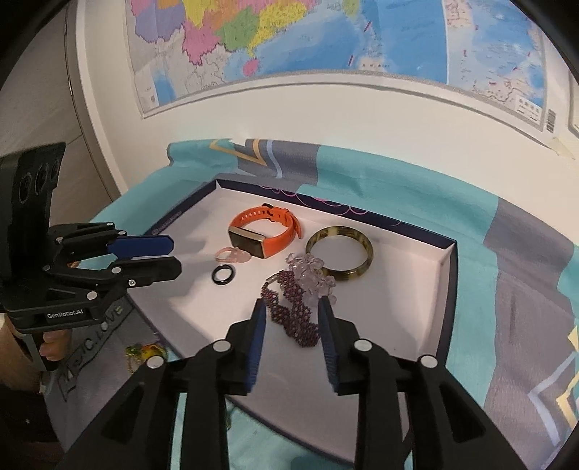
How broad is the orange watch?

about 67 millimeters

What's the camera's distance to the orange watch?

about 195 millimeters

